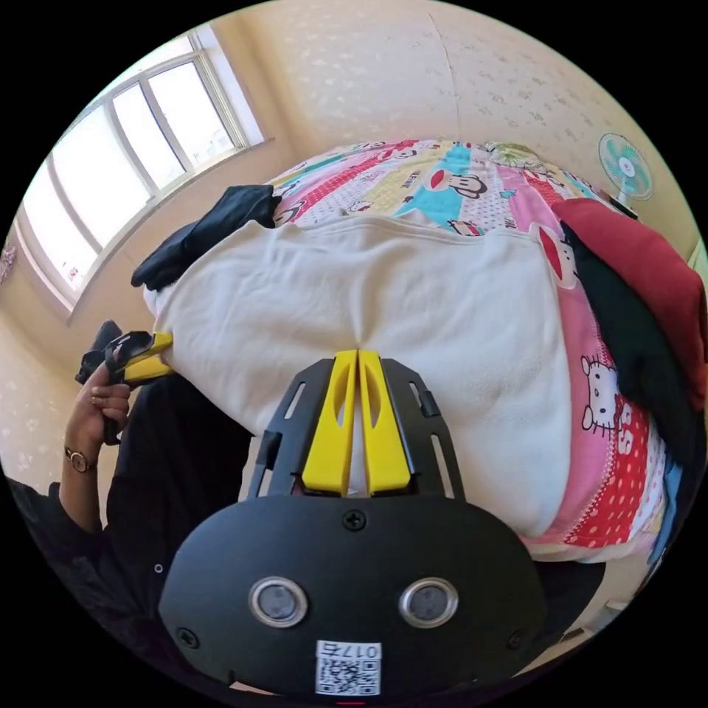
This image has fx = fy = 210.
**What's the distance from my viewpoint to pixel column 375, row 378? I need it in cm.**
9.8 cm

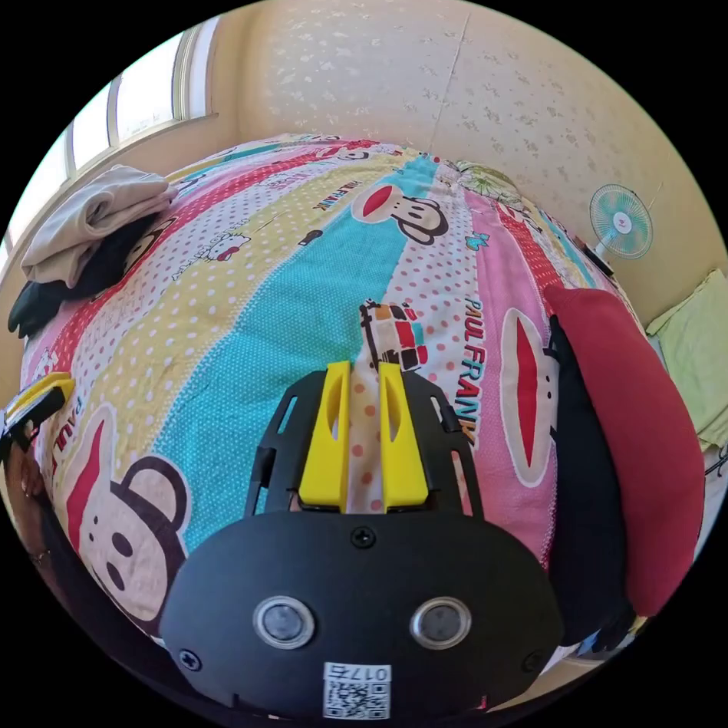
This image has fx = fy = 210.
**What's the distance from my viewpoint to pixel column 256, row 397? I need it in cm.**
12.9 cm

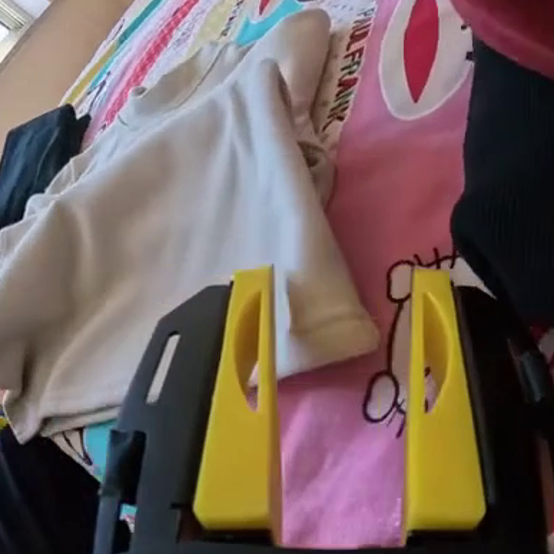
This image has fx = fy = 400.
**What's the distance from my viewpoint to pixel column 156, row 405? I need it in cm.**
8.0 cm

